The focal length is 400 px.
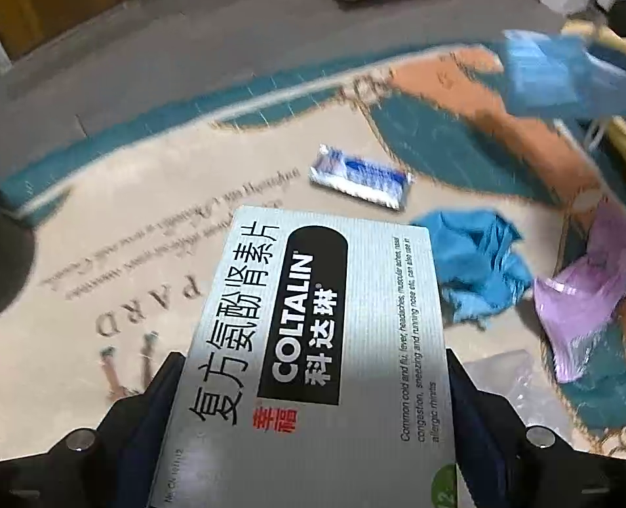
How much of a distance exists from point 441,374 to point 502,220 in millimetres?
111

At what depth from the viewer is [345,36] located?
2.254 ft

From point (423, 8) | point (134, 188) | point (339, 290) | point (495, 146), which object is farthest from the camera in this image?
point (423, 8)

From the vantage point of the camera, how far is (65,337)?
18.8cm

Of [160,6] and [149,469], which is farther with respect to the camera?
[160,6]

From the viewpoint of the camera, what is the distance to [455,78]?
279mm

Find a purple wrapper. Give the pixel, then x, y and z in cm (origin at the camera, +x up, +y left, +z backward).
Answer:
(585, 289), at (-1.8, -14.3, -17.6)

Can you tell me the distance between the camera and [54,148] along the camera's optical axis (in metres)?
0.555

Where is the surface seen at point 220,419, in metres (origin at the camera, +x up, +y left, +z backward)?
(-0.039, 0.022, -0.089)

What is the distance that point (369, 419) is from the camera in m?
0.091

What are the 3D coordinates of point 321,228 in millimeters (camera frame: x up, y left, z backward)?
(9, -3, -135)

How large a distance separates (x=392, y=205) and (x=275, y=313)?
0.131 metres

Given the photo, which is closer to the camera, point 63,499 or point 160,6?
point 63,499

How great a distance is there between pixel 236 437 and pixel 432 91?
0.270 meters

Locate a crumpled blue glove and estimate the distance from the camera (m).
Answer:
(480, 256), 0.159 m

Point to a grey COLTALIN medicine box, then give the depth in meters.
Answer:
[303,485], 0.079 meters

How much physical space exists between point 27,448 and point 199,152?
0.203 meters

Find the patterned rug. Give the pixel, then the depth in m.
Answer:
[184, 196], 0.228 m

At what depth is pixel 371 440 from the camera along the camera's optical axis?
3.43 inches

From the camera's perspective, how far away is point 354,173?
22.8cm

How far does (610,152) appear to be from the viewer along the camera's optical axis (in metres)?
0.241

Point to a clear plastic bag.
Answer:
[505,374]

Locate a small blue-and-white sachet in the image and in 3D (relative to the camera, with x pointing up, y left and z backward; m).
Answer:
[360, 175], at (0.045, -0.027, -0.228)
